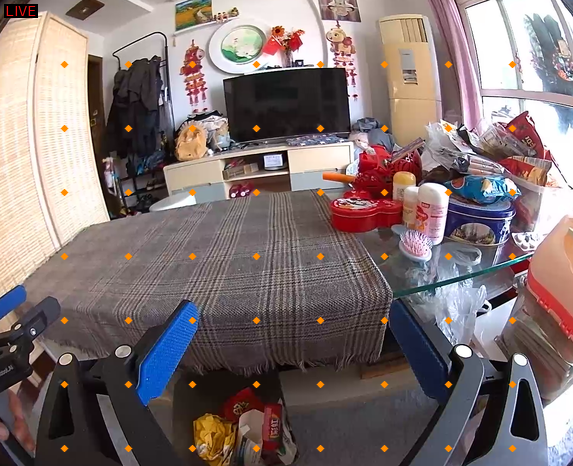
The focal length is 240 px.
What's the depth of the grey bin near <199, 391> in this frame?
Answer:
14.4 inches
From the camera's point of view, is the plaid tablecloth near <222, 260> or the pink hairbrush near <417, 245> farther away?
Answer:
the plaid tablecloth
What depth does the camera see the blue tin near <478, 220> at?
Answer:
13.0 inches
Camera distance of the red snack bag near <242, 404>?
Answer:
14.6 inches
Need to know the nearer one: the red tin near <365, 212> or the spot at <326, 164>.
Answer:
the red tin near <365, 212>
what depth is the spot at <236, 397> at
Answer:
14.8 inches
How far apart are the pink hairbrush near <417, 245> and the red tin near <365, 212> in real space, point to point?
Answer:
4.9 inches
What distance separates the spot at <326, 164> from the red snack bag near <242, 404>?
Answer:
62.4 inches
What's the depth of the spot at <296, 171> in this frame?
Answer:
66.6 inches
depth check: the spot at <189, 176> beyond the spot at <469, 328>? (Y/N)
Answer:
Y
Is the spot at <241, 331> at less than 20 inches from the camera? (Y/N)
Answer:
Y
